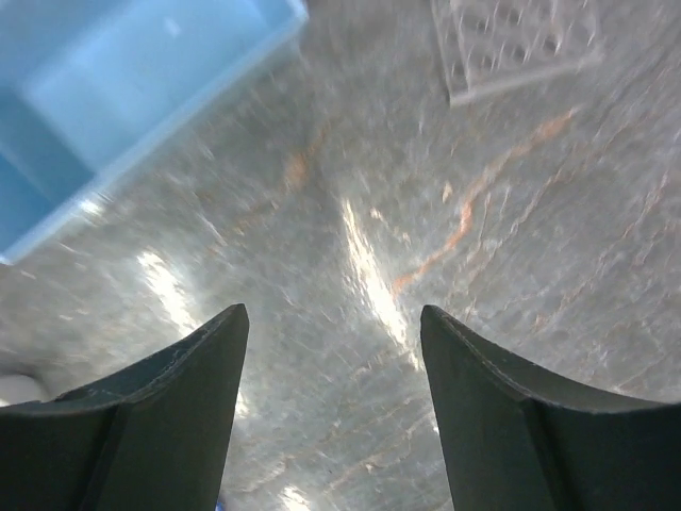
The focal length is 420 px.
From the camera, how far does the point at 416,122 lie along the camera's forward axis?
0.254m

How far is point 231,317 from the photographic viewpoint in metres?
0.130

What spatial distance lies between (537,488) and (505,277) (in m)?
0.234

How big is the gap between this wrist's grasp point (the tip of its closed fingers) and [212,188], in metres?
0.138

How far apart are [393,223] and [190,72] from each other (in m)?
0.148

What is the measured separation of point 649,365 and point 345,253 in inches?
9.99

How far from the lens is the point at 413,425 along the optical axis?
0.302 metres

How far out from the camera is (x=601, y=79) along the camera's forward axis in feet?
0.859

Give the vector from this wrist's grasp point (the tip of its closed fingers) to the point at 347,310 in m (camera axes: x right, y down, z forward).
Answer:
(0.008, 0.015, 0.127)

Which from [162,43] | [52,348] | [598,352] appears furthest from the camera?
[598,352]

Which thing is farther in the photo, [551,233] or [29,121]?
[551,233]

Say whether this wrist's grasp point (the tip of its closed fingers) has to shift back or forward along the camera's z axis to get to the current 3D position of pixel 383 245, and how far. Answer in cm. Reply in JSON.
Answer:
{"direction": "forward", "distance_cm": 12.0}

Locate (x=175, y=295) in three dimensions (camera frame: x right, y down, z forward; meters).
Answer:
(-0.102, 0.025, 0.260)

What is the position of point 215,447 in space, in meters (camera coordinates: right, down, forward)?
(-0.033, 0.051, 0.111)

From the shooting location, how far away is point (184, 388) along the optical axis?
8.9 cm

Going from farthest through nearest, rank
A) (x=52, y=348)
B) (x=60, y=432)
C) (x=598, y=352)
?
(x=598, y=352) > (x=52, y=348) > (x=60, y=432)

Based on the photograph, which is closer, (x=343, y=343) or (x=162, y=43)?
(x=162, y=43)

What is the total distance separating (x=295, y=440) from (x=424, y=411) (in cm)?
9.4

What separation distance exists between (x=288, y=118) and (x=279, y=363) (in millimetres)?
157

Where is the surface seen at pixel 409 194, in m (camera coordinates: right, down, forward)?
(0.045, -0.039, 0.264)

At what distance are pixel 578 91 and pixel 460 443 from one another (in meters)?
0.251

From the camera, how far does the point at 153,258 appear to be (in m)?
0.254

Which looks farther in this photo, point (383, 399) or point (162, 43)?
point (383, 399)

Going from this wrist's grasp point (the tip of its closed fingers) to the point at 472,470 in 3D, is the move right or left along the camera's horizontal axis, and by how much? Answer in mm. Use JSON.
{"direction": "right", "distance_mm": 33}

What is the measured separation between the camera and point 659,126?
0.274 m

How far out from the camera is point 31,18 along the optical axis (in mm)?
218

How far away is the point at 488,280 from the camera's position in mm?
284
